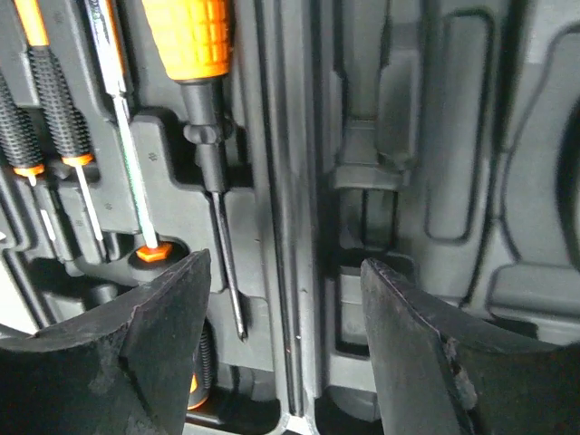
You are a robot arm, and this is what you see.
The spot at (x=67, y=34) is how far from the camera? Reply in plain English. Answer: That's 5.5 inches.
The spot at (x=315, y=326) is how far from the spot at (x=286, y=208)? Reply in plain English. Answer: Around 2.1 inches, point to point.
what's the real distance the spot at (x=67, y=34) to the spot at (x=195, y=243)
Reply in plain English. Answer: Close to 3.5 inches.
